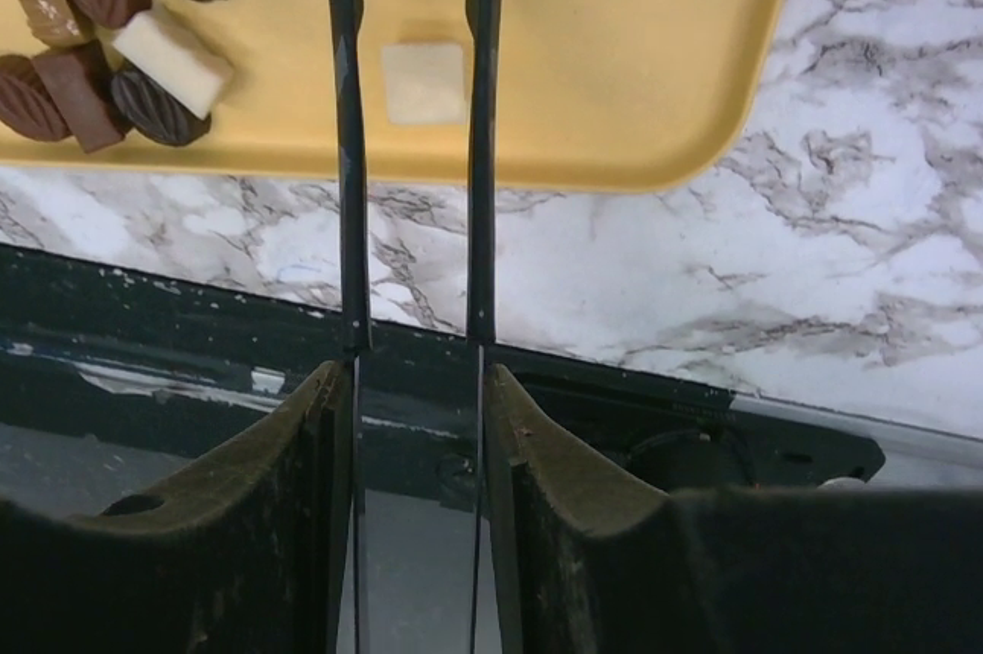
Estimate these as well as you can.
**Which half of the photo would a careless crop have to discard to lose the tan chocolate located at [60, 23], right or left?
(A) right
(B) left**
B

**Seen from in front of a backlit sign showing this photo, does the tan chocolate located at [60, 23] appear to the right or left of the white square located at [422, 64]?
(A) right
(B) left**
B

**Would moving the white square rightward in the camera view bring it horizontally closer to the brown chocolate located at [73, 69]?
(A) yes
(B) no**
B

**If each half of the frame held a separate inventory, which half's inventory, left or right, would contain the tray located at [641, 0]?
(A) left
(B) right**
B

